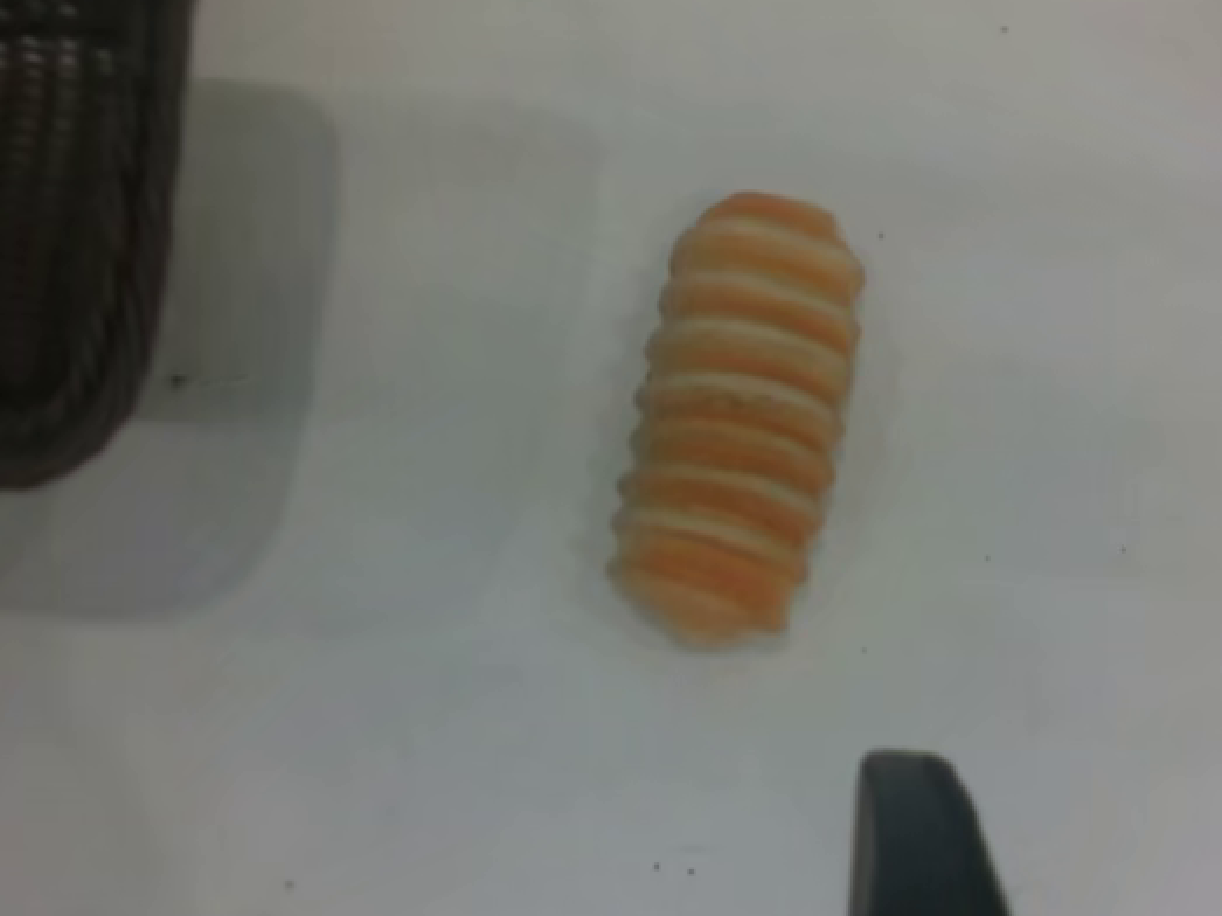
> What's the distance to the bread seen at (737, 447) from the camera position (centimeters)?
41.2cm
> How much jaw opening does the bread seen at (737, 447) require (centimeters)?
6.3cm
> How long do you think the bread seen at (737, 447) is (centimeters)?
14.5cm
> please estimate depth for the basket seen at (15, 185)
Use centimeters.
48.4cm
